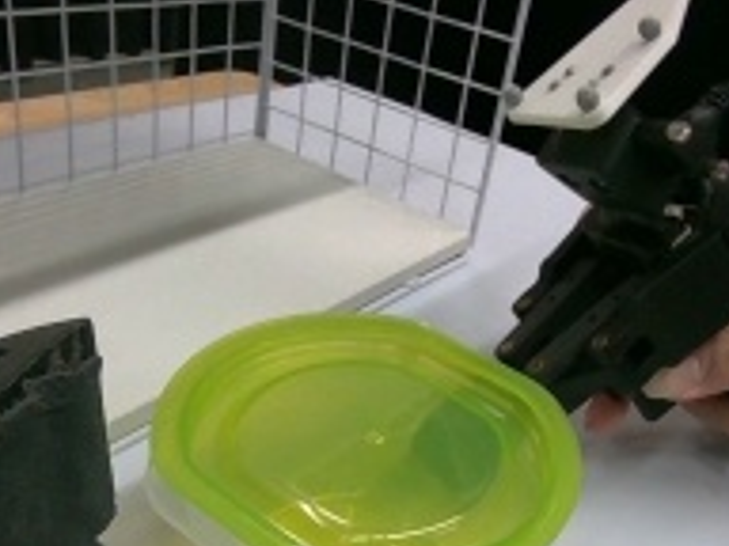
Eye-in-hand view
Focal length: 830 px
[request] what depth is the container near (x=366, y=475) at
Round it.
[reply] Approx. 20 centimetres.
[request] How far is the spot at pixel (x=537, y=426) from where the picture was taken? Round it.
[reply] Approx. 22 centimetres.
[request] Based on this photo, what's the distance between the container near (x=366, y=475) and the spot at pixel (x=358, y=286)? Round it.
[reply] Approx. 17 centimetres.
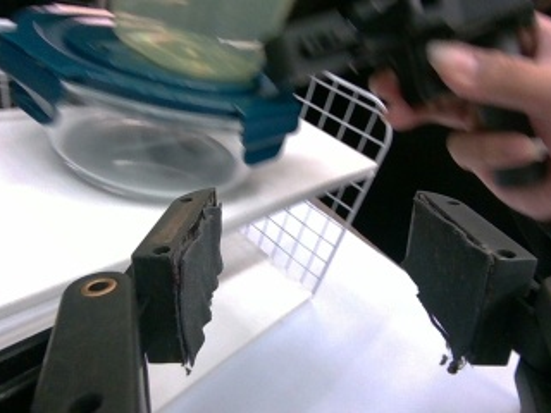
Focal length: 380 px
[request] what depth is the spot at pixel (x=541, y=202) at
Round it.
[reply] Approx. 22 centimetres.
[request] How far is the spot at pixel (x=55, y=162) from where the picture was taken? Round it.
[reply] Approx. 21 centimetres.
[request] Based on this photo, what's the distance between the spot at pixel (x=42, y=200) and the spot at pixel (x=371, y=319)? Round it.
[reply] Approx. 40 centimetres.
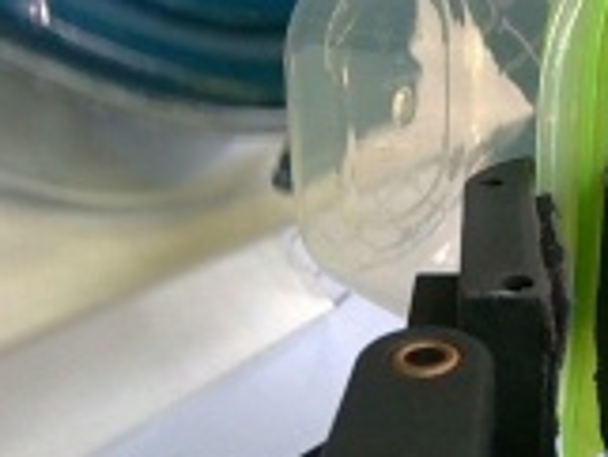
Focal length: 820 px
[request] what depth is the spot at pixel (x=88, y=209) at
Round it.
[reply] Approx. 45 centimetres.
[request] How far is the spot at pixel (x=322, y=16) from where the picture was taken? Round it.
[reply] Approx. 16 centimetres.
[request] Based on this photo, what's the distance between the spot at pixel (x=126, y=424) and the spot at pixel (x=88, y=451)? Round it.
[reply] Approx. 2 centimetres.
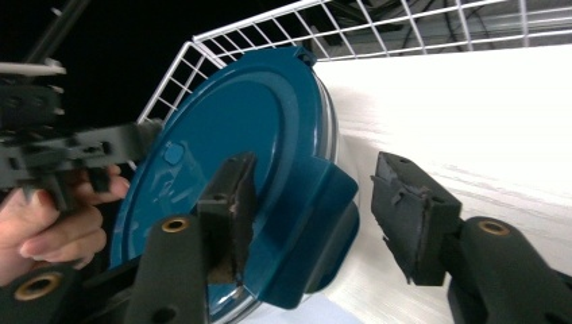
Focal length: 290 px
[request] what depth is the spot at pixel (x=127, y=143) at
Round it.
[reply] Approx. 19 centimetres.
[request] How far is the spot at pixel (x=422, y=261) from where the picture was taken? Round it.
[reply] Approx. 8 centimetres.
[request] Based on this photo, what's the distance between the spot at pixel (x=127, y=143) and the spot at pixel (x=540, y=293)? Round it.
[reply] Approx. 21 centimetres.
